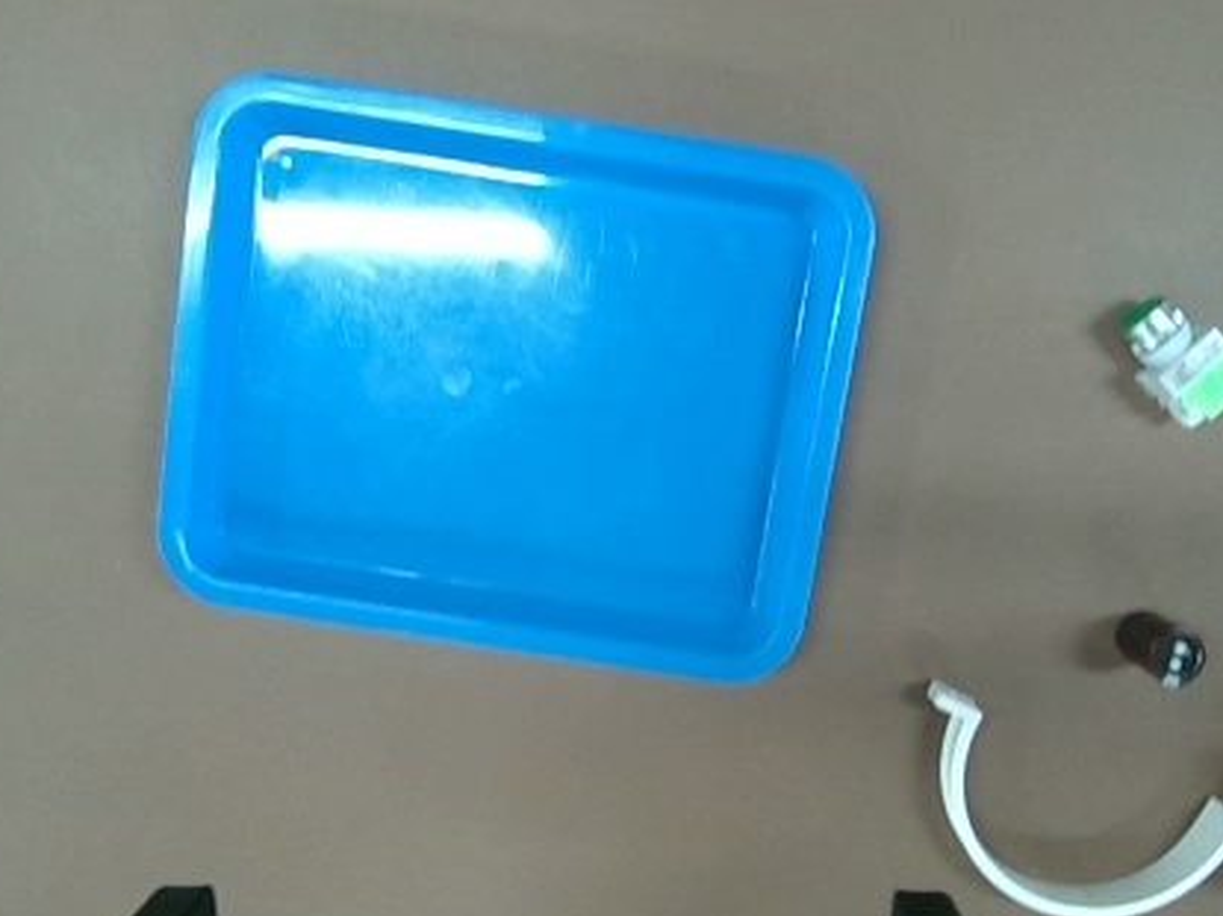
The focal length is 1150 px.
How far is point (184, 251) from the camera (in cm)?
55.6
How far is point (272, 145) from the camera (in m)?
0.570
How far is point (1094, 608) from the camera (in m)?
0.610
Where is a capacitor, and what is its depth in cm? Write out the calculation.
Position in the image: (1159, 652)
Endpoints: (1114, 623), (1199, 671)
Apparent size = √((1199 − 1114)² + (671 − 623)²) = 98 px
Real size ≈ 4.9 cm
Depth = focal length × real size ÷ apparent size = 1150 × 4.9 ÷ 98 = 57.5 cm
